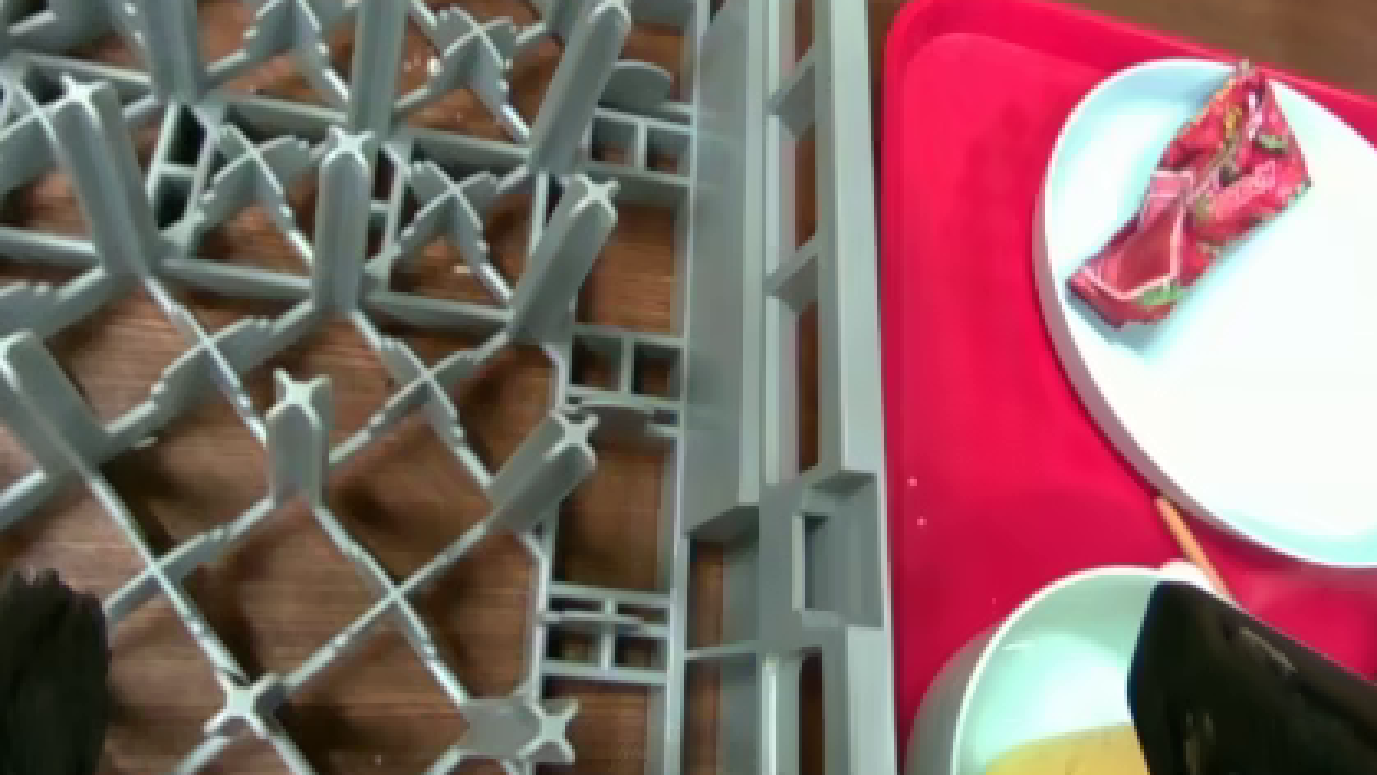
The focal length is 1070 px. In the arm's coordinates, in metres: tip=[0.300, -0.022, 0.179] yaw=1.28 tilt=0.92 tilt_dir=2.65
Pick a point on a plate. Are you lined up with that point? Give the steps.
Plate: at (1306, 356)
Where the gripper would land if lowered straight down: (421, 711)
Gap right in the image ≈ 0.302 m
Gap up in the image ≈ 0.122 m
Image right, in the arm's axes = (cos(yaw), sin(yaw)) = (cos(1.28), sin(1.28)) = (0.287, 0.958)
Image up, in the arm's axes = (-sin(yaw), cos(yaw)) = (-0.958, 0.287)
Move = gap right × image right + gap up × image up = 0.302 × (0.287, 0.958) + 0.122 × (-0.958, 0.287) = (-0.030, 0.324) m
Goal = tip + move = (0.300, -0.022) + (-0.030, 0.324) = (0.270, 0.302) m
Length of the move = √((-0.030)² + 0.324²) = 0.325 m
Lined up (within 0.02 m)? 0.325 ≥ 0.02, so no
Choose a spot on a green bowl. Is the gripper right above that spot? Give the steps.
Green bowl: at (1050, 687)
Where the gripper would land if lowered straight down: (421, 711)
Gap right in the image ≈ 0.153 m
Gap up in the image ≈ 0.006 m
Image right, in the arm's axes = (cos(yaw), sin(yaw)) = (cos(1.28), sin(1.28)) = (0.287, 0.958)
Image up, in the arm's axes = (-sin(yaw), cos(yaw)) = (-0.958, 0.287)
Move = gap right × image right + gap up × image up = 0.153 × (0.287, 0.958) + 0.006 × (-0.958, 0.287) = (0.038, 0.148) m
Goal = tip + move = (0.300, -0.022) + (0.038, 0.148) = (0.338, 0.126) m
Length of the move = √(0.038² + 0.148²) = 0.153 m
Lined up (within 0.02 m)? 0.153 ≥ 0.02, so no
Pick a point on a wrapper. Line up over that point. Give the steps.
Wrapper: at (1197, 205)
Where the gripper would land if lowered straight down: (421, 711)
Gap right in the image ≈ 0.254 m
Gap up in the image ≈ 0.168 m
Image right, in the arm's axes = (cos(yaw), sin(yaw)) = (cos(1.28), sin(1.28)) = (0.287, 0.958)
Image up, in the arm's axes = (-sin(yaw), cos(yaw)) = (-0.958, 0.287)
Move = gap right × image right + gap up × image up = 0.254 × (0.287, 0.958) + 0.168 × (-0.958, 0.287) = (-0.088, 0.292) m
Goal = tip + move = (0.300, -0.022) + (-0.088, 0.292) = (0.212, 0.270) m
Length of the move = √((-0.088)² + 0.292²) = 0.305 m
Lined up before the move (within 0.02 m)? 0.305 ≥ 0.02, so no
